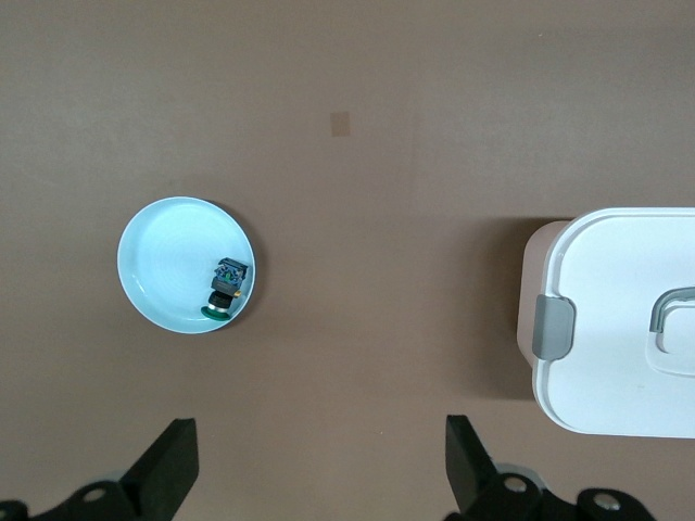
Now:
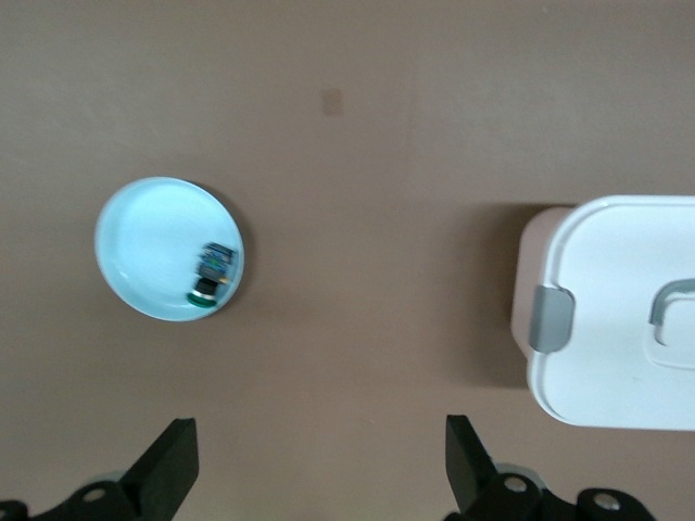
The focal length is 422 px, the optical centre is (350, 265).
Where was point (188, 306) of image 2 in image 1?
[203, 319]
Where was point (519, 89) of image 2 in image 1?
[518, 109]
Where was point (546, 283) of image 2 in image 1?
[548, 293]
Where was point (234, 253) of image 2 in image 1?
[247, 268]
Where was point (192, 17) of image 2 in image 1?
[210, 48]
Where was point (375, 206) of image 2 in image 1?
[382, 222]
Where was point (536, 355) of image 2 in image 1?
[540, 363]
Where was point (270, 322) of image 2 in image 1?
[282, 335]
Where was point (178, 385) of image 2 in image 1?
[193, 397]
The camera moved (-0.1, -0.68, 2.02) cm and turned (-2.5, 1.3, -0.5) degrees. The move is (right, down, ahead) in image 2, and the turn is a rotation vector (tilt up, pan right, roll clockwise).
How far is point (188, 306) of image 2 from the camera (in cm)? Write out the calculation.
In image 1: (203, 319)
Lens distortion: small
Without the rotation = (203, 319) rotated by (2.5, -1.3, 0.5) degrees = (192, 299)
Shift in y = 299 - 306 = -7 px, too small to triangulate
Depth by eye ~ 56.5 cm
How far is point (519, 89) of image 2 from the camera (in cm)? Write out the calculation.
In image 1: (518, 109)
Lens distortion: small
Without the rotation = (518, 109) rotated by (2.5, -1.3, 0.5) degrees = (511, 91)
Shift in x = 511 - 519 = -8 px, too small to triangulate
Depth by eye ~ 50.3 cm
